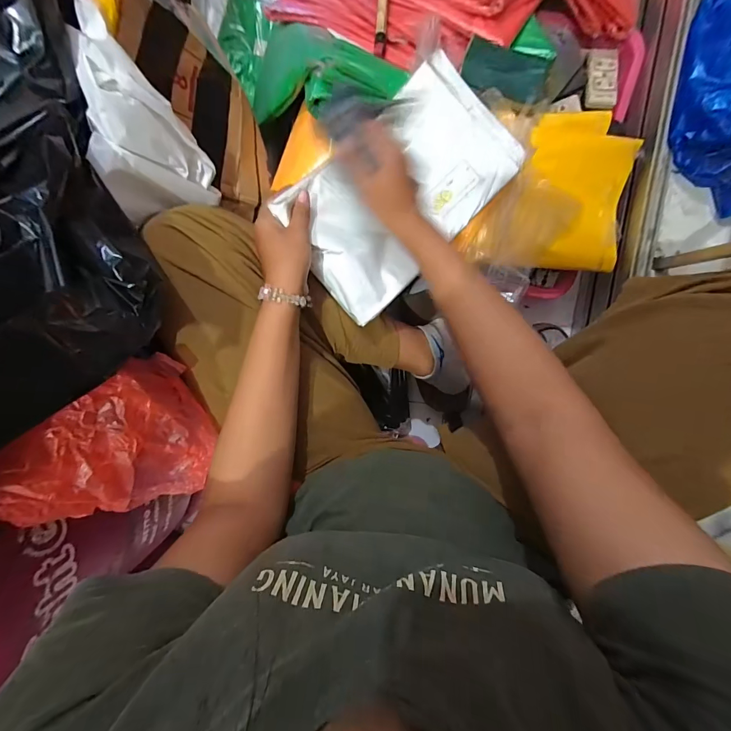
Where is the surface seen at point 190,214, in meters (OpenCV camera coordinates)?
(-0.183, -0.158, 0.372)

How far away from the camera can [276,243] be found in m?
0.351

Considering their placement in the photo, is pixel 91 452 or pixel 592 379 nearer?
pixel 91 452

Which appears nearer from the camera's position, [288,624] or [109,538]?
[288,624]

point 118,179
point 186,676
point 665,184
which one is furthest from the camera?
point 665,184

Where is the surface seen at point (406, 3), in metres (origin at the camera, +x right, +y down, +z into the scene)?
(0.052, -0.462, 0.454)

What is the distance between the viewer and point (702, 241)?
473 millimetres

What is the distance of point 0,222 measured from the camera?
0.269 metres

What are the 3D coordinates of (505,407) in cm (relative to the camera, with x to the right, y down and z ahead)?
(11.8, 3.6, 30.0)

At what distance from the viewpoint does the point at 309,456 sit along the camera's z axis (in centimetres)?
40.8

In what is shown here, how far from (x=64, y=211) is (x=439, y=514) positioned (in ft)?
1.318

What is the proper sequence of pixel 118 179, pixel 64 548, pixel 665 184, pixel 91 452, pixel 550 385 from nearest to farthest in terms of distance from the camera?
1. pixel 550 385
2. pixel 91 452
3. pixel 118 179
4. pixel 64 548
5. pixel 665 184

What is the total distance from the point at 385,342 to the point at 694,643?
1.234ft

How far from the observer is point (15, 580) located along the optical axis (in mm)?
340

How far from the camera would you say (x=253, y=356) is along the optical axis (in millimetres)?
345

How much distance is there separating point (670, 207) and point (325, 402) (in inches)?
20.00

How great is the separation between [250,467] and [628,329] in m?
0.363

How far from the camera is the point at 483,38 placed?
0.445 m

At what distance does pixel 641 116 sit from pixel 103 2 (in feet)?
2.086

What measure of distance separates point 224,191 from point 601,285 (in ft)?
1.828

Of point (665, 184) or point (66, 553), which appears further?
point (665, 184)

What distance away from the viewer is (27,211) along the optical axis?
267mm

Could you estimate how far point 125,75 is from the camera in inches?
12.18
